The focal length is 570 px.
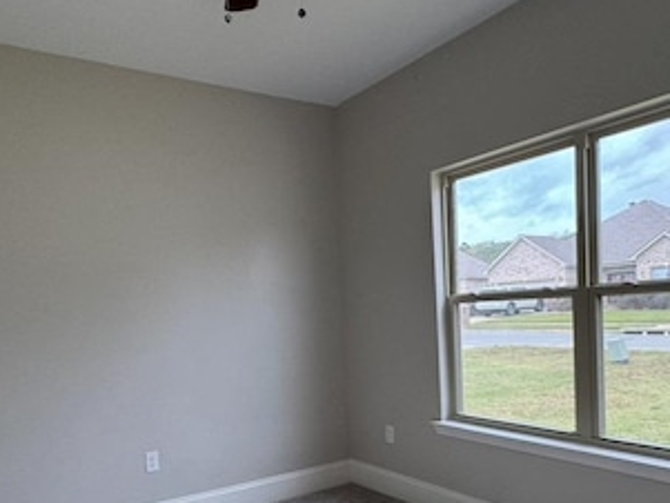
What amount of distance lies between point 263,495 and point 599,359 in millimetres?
2285

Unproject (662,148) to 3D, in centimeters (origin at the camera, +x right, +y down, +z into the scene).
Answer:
(140, -42, 252)

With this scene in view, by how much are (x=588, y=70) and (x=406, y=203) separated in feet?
4.31

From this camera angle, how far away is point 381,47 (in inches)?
136

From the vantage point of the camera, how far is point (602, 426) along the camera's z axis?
2.62 meters

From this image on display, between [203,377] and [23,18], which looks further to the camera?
[203,377]

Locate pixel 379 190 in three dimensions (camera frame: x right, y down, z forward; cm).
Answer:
(30, -37, 391)

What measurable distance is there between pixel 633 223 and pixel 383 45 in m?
1.70

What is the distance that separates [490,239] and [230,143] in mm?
1777

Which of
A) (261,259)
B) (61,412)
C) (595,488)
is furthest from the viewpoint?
(261,259)

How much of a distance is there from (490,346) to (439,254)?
0.64 metres

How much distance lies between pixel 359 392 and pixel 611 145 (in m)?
2.27

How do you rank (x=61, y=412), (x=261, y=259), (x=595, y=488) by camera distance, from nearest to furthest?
(x=595, y=488) → (x=61, y=412) → (x=261, y=259)

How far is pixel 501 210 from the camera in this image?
325 cm

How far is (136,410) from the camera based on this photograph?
3248mm

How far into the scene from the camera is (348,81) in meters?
3.92

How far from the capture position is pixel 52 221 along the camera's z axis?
10.3 ft

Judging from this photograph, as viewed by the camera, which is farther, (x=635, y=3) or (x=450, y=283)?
(x=450, y=283)

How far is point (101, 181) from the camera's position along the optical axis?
10.9 feet

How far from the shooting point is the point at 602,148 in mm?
2751

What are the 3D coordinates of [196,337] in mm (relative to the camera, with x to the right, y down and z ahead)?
(-875, 568, 3536)

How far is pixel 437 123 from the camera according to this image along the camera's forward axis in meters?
3.49
